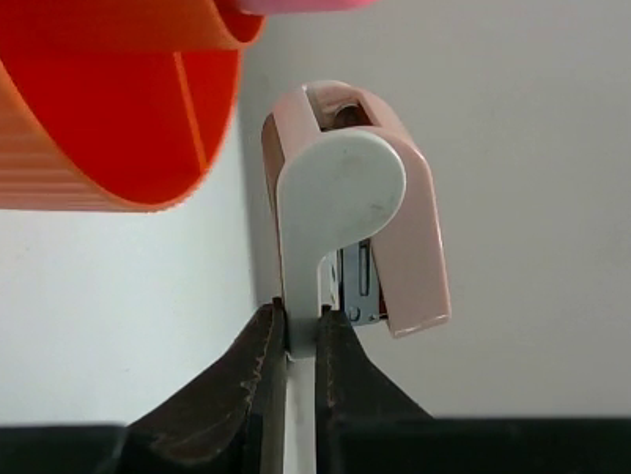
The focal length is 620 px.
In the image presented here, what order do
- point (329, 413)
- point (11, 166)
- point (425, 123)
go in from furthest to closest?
point (425, 123) → point (11, 166) → point (329, 413)

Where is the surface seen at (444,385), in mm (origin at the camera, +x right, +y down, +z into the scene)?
(134, 153, 631)

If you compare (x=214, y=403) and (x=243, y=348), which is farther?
(x=243, y=348)

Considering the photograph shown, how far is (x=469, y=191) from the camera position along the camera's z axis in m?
0.566

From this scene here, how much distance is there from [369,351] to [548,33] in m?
0.347

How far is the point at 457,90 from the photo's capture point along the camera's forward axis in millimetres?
541

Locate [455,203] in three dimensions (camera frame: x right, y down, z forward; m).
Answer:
(0.131, -0.031, 0.573)

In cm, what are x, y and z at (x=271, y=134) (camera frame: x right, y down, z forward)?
(-0.9, -2.2, 13.1)

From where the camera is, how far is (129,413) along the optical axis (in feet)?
1.119

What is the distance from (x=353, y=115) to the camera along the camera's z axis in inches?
5.16

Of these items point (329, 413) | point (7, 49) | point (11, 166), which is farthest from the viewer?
point (7, 49)

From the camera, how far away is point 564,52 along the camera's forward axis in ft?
1.678

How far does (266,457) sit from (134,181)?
12.3cm

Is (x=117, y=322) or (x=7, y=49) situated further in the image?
(x=117, y=322)

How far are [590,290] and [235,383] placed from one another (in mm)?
540

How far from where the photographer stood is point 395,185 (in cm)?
12.1

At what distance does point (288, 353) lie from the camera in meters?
0.138

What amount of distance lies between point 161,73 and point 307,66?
39.3 centimetres

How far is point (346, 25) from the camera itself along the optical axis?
0.543 meters

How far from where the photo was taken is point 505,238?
572mm

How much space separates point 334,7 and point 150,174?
78mm

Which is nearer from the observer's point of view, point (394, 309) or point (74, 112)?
point (394, 309)

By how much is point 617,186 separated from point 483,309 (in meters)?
0.166
